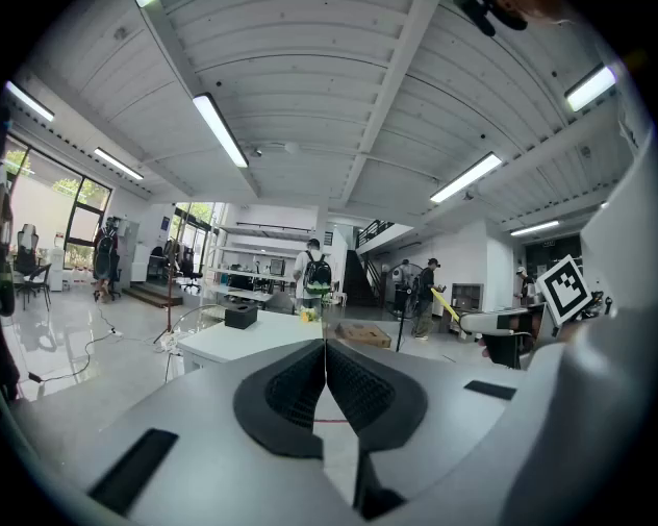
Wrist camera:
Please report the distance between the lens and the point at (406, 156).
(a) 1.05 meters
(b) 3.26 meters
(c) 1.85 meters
(c) 1.85 meters
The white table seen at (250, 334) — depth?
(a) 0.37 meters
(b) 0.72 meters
(b) 0.72 meters
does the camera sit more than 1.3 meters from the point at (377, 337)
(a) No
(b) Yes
(b) Yes
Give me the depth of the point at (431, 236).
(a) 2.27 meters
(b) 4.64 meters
(b) 4.64 meters
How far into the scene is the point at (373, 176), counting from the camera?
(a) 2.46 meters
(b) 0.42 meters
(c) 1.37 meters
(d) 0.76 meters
(a) 2.46 meters
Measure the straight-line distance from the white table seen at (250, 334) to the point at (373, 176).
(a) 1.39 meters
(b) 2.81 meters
(b) 2.81 meters
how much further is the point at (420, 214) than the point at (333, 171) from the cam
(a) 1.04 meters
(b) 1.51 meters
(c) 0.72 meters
(a) 1.04 meters
